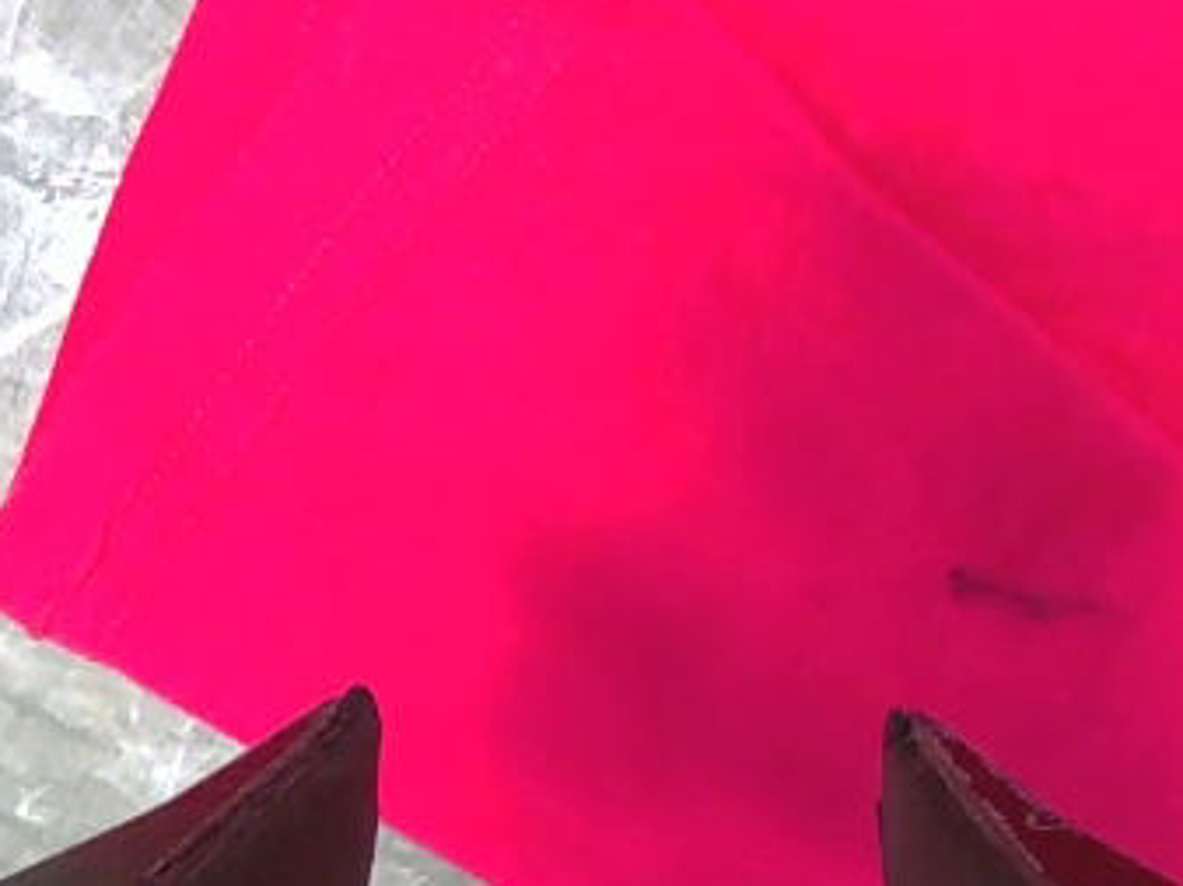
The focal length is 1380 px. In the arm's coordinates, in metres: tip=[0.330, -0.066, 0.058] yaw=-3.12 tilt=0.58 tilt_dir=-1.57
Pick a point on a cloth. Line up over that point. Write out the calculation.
Cloth: pixel (1111, 250)
Spot straight below the gripper: (637, 596)
Gap right in the picture ~ 0.061 m
Gap up in the picture ~ 0.049 m
Picture right, in the arm's axes = (cos(yaw), sin(yaw)) = (cos(-3.12), sin(-3.12)) = (-1.000, -0.022)
Picture up, in the arm's axes = (-sin(yaw), cos(yaw)) = (0.022, -1.000)
Move = gap right * picture right + gap up * picture up = 0.061 * (-1.000, -0.022) + 0.049 * (0.022, -1.000) = (-0.060, -0.050) m
Goal = tip + move = (0.330, -0.066) + (-0.060, -0.050) = (0.270, -0.116) m
Distance to move = sqrt((-0.060)**2 + (-0.050)**2) = 0.078 m
Lined up before the move (within 0.02 m)? 0.078 >= 0.02, so no
